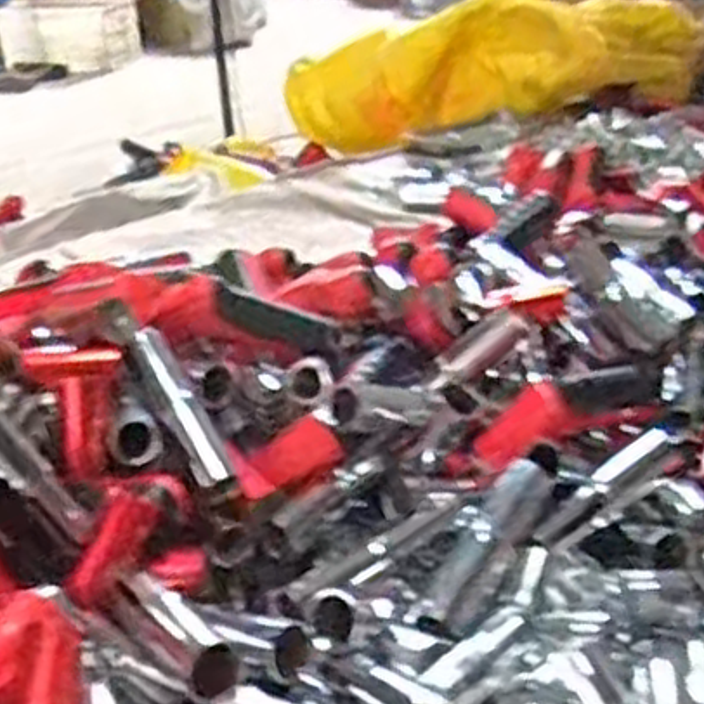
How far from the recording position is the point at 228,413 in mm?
755

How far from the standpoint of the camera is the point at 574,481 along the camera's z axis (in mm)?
671

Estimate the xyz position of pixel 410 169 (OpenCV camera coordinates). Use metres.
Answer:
(0.083, -0.263, 1.628)

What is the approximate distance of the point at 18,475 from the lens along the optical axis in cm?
63.5

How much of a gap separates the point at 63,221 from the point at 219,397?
3.371 ft

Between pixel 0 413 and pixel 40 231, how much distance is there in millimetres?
1072

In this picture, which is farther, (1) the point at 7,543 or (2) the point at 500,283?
(2) the point at 500,283

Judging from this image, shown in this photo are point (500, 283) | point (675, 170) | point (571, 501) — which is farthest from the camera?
point (675, 170)

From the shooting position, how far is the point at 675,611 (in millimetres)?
602

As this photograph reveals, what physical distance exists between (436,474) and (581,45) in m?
1.098

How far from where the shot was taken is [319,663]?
570 millimetres

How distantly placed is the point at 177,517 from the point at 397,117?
1.462 m

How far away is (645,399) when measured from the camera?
2.652ft

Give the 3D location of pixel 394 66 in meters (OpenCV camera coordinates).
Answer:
(0.072, -0.482, 1.916)

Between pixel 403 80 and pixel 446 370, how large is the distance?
3.965 feet

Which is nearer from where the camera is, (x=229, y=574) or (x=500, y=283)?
(x=229, y=574)

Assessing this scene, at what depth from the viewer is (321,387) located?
2.490 ft

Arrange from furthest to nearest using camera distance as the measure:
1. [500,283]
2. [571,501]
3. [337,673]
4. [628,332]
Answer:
[500,283], [628,332], [571,501], [337,673]

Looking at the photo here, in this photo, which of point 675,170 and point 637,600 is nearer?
point 637,600

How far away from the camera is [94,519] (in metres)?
0.649

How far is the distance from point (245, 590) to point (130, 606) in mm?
110

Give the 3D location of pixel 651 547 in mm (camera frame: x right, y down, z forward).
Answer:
(172, 112, 652)

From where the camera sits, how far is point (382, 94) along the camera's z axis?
2.029m
